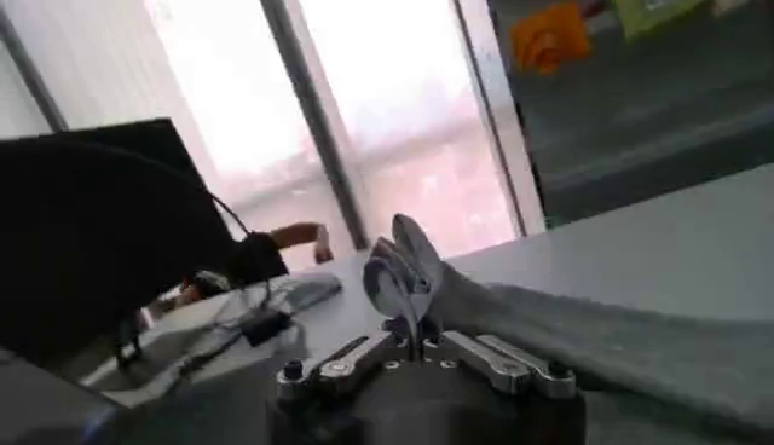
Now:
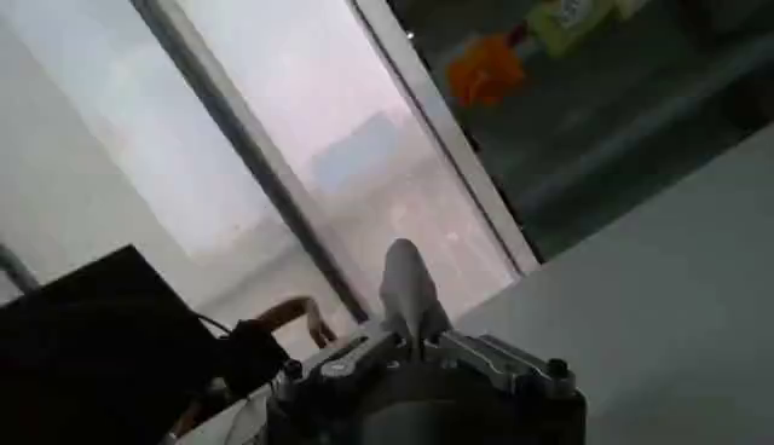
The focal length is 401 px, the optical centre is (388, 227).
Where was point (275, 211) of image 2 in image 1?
[309, 135]
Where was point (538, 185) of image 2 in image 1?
[572, 168]
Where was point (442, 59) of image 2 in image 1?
[510, 20]
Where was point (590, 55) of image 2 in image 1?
[669, 49]
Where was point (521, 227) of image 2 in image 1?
[542, 203]
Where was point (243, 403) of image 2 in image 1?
[238, 293]
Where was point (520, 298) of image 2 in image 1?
[517, 252]
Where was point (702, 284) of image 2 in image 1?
[693, 267]
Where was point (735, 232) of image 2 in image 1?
[747, 230]
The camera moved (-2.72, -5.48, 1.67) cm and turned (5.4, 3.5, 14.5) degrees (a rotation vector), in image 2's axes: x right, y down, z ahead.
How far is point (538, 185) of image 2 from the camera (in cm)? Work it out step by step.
In image 1: (572, 168)
Lens distortion: small
Without the rotation = (572, 168) rotated by (-5.4, -3.5, -14.5) degrees = (526, 167)
Disparity in y = 167 − 185 = -18 px
Pixels from centre = 167 − 227 = -60 px
Depth = (focal length × move down − pixels from centre × move ahead) / disparity = (401 × (-5.48) − (-60) × 1.67) / (-18) = (-2197.48 − (-100.2)) / (-18) = -2097.28 / (-18) = 116.5 cm
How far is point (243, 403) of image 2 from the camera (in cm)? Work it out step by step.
In image 1: (238, 293)
Lens distortion: small
Without the rotation = (238, 293) rotated by (-5.4, -3.5, -14.5) degrees = (233, 375)
Disparity in y = 375 − 403 = -28 px
Pixels from centre = 375 − 227 = 148 px
Depth = (focal length × move down − pixels from centre × move ahead) / disparity = (401 × (-5.48) − 148 × 1.67) / (-28) = (-2197.48 − 247.16) / (-28) = -2444.64 / (-28) = 87.3 cm
